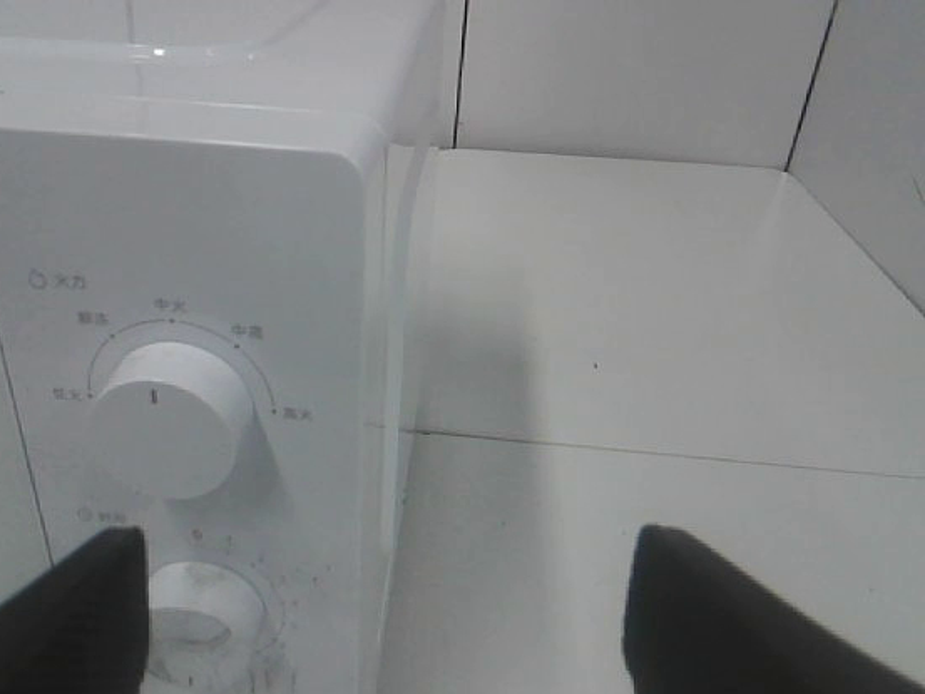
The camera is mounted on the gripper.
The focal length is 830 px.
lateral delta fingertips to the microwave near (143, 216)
Left 5.5 cm
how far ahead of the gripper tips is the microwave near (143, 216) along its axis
Roughly 9.3 cm
